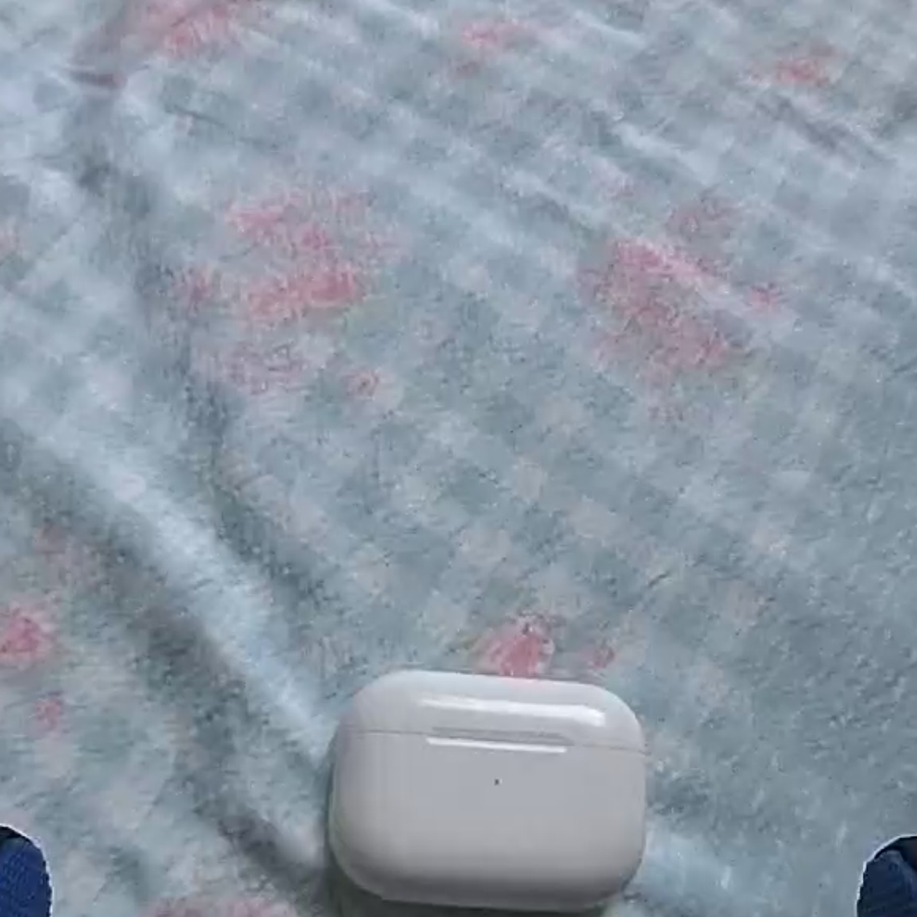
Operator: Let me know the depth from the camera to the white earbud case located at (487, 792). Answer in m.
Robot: Roughly 0.180 m.
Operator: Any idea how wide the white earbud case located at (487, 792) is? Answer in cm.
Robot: Roughly 6.1 cm.
